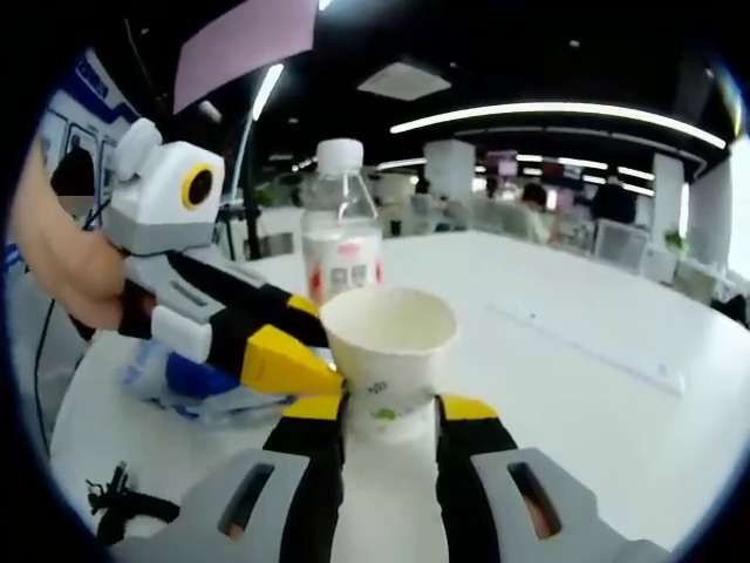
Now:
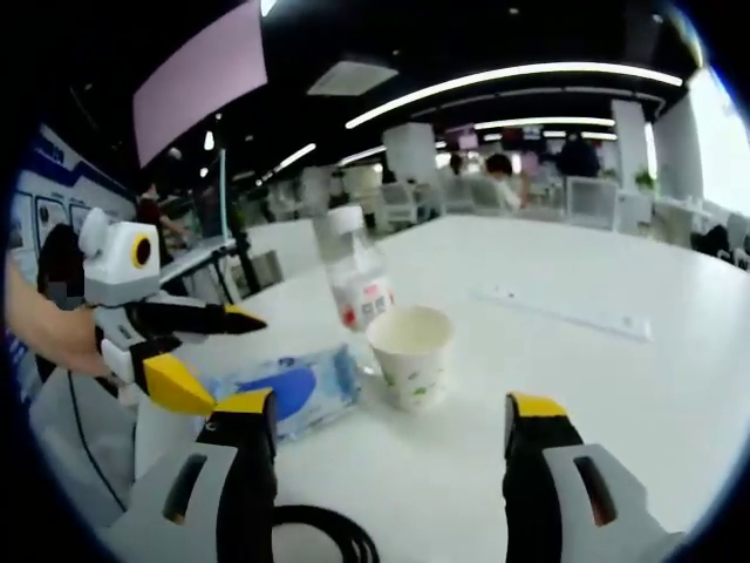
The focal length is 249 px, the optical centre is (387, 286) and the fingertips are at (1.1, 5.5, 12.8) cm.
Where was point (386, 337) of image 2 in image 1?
[354, 321]
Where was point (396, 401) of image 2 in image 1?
[352, 420]
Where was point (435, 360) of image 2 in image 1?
[417, 370]
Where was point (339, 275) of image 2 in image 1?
[314, 224]
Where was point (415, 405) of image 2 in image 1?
[378, 432]
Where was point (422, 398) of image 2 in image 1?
[390, 425]
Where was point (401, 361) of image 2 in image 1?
[363, 360]
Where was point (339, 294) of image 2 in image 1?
[307, 248]
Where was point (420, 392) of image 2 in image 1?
[386, 415]
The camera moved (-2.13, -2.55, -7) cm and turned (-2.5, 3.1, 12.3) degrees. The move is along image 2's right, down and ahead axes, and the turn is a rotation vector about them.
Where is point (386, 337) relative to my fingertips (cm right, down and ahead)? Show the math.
In image 1: (354, 321)
Lens distortion: small
Without the rotation = (354, 321) rotated by (2.5, -3.1, -12.3) degrees = (348, 318)
Disparity in x = 348 − 386 = -38 px
Pixels from centre = 348 − 387 = -39 px
Depth = (focal length × move right − pixels from centre × move ahead) ÷ disparity = (249 × (-2.13) − (-39) × (-7)) ÷ (-38) = (-530.37 − 273) ÷ (-38) = -803.37 ÷ (-38) = 21.1 cm
Right of the camera = (x − centre x) × depth ÷ focal length = (386 − 387) × 21.1 ÷ 249 = -0.1 cm
Down from the camera = (y − centre y) × depth ÷ focal length = (337 − 286) × 21.1 ÷ 249 = 4.3 cm
From the fingertips = (right, down, depth) − fingertips = (-0.1, 4.3, 21.1) − (1.1, 5.5, 12.8) = (-1.2, -1.2, 8.3) cm
Would closing now pinch that exact spot? no
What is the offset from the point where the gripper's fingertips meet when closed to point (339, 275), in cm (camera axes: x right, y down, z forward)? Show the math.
In image 1: (314, 224)
Lens distortion: small
Without the rotation = (314, 224) rotated by (2.5, -3.1, -12.3) degrees = (285, 230)
Disparity in x = 285 − 339 = -54 px
Pixels from centre = 285 − 387 = -102 px
Depth = (focal length × move right − pixels from centre × move ahead) ÷ disparity = (249 × (-2.13) − (-102) × (-7)) ÷ (-54) = (-530.37 − 714) ÷ (-54) = -1244.37 ÷ (-54) = 23.0 cm
Right of the camera = (x − centre x) × depth ÷ focal length = (339 − 387) × 23.0 ÷ 249 = -4.4 cm
Down from the camera = (y − centre y) × depth ÷ focal length = (275 − 286) × 23.0 ÷ 249 = -1.0 cm
From the fingertips = (right, down, depth) − fingertips = (-4.4, -1.0, 23.0) − (1.1, 5.5, 12.8) = (-5.5, -6.5, 10.2) cm
Would closing now pinch that exact spot? no
